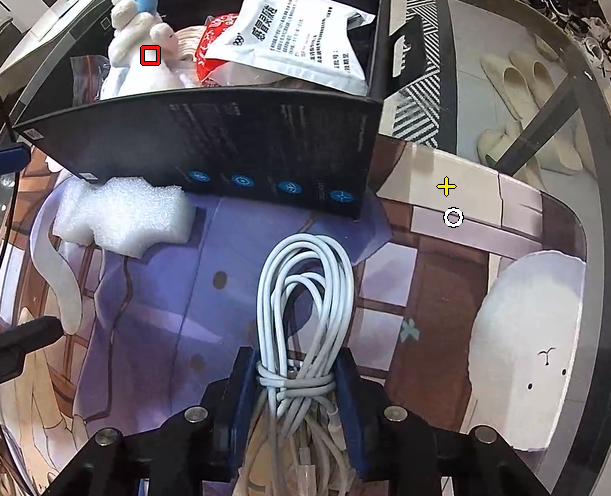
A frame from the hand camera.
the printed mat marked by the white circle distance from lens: 5.4 inches
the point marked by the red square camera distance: 4.6 inches
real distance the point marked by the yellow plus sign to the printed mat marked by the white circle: 0.7 inches
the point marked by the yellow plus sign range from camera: 5.6 inches
